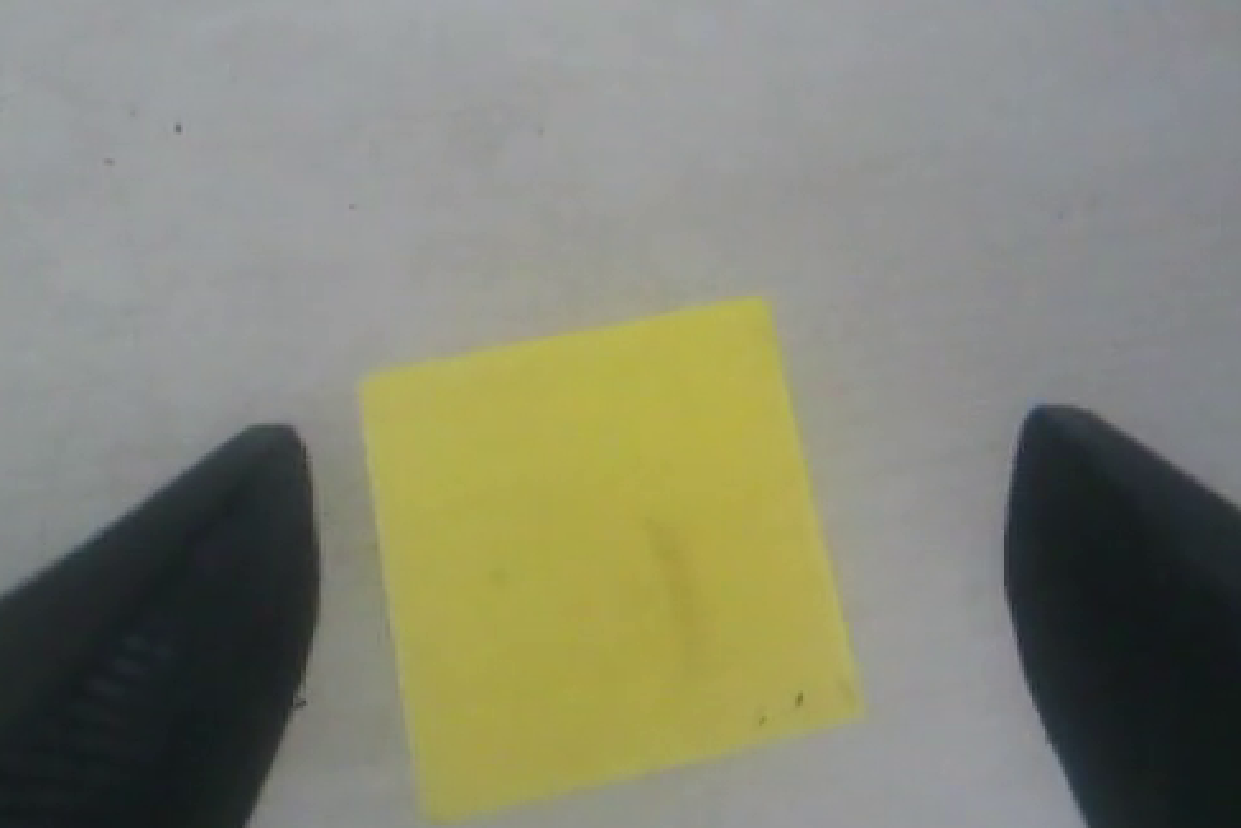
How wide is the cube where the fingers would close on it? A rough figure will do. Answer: About 2 inches.
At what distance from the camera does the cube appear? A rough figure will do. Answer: Somewhere near 7 inches.
